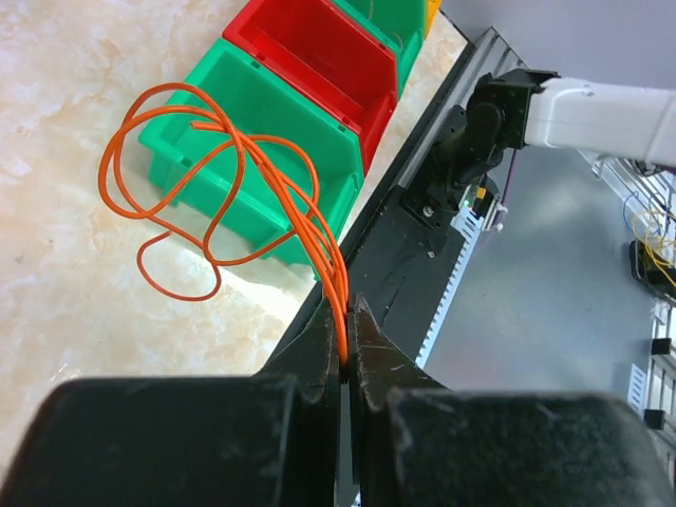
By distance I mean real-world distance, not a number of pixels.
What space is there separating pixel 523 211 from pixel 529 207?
0.062 ft

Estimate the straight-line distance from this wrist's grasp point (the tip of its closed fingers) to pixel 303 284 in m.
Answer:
0.254

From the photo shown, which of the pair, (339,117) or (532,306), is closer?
(339,117)

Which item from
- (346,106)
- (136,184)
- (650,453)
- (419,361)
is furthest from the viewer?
(346,106)

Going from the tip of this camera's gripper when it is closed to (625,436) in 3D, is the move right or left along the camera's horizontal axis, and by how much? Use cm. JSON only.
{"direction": "right", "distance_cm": 2.0}

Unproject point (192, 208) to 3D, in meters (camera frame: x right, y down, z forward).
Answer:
(-0.133, -0.040, 0.364)

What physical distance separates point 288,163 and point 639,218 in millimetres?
685

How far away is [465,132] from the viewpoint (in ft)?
1.482

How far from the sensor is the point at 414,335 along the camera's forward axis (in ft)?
1.443

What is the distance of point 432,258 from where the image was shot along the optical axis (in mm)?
479

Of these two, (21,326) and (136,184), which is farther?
(136,184)

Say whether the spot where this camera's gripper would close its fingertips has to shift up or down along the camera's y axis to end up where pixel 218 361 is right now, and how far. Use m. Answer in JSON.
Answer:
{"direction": "down", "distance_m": 0.070}

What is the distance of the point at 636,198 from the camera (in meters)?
0.765

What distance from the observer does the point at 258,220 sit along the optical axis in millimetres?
326

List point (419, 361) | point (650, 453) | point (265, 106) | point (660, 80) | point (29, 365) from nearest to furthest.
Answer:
point (650, 453) → point (29, 365) → point (265, 106) → point (419, 361) → point (660, 80)

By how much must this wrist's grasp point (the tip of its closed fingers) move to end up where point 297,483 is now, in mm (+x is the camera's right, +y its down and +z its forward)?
(-6, 6, -105)

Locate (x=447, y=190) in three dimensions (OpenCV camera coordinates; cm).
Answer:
(12.8, -7.8, 50.7)

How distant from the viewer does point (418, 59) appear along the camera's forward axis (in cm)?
56.9

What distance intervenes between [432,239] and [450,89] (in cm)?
24.9

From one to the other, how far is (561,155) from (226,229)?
57.4 centimetres

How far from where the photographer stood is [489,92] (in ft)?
1.361

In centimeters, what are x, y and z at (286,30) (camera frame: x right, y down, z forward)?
(-6.0, -23.7, 43.4)

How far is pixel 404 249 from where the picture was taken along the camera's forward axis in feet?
1.525

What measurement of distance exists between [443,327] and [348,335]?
0.380 metres

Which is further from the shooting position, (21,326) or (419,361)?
(419,361)

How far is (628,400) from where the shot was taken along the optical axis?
0.597m

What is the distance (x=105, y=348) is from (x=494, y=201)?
482 millimetres
